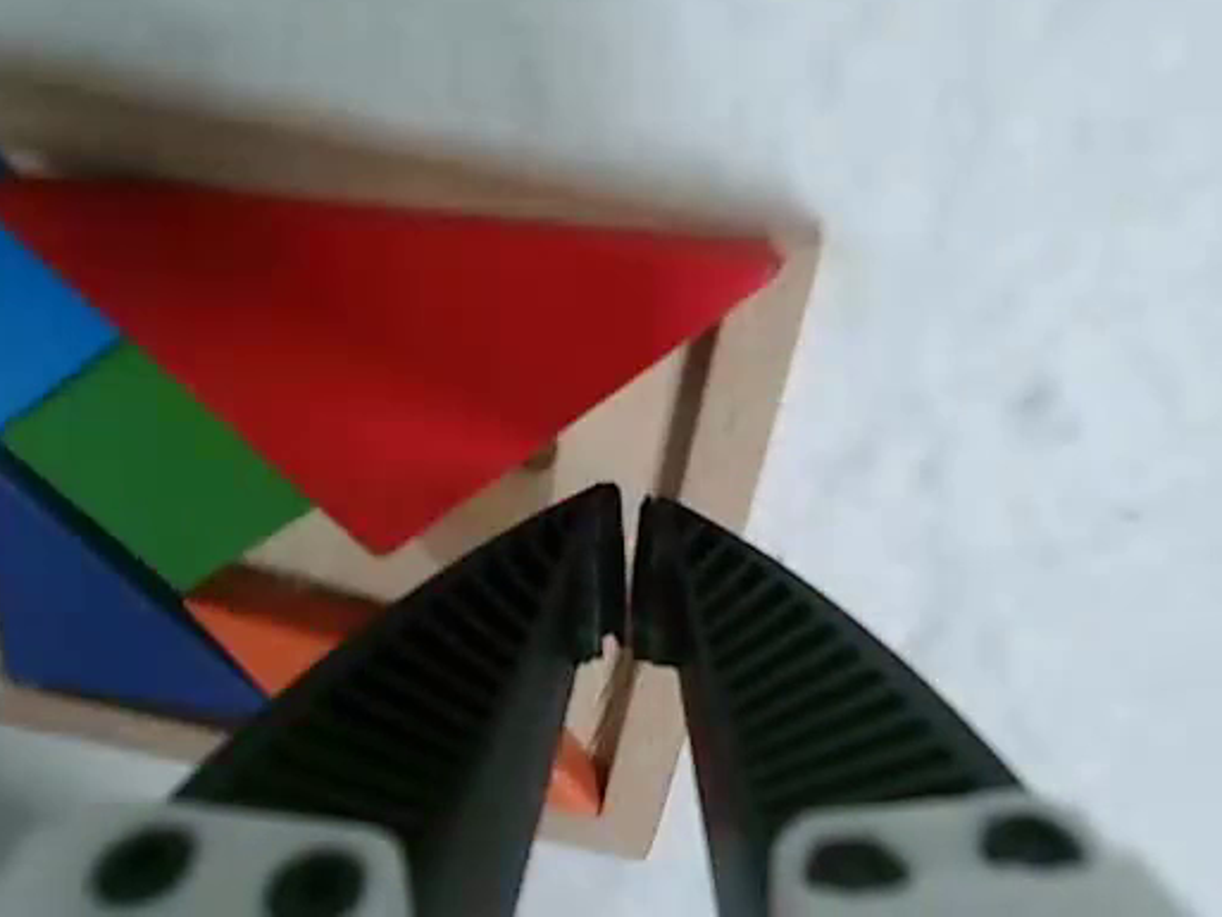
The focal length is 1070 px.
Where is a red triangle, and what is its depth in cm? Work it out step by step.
Pixel: (396, 356)
Opposite edges: (351, 532), (381, 207)
Span in the image = sqrt((381 - 351)**2 + (532 - 207)**2) = 326 px
Real span ~ 4.3 cm
Depth = focal length * real span / span in the image = 1070 * 4.3 / 326 = 14.1 cm
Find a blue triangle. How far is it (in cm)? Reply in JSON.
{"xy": [25, 332], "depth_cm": 13.9}
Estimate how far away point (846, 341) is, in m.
0.142
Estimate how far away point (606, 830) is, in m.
0.180
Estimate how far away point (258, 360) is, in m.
0.136
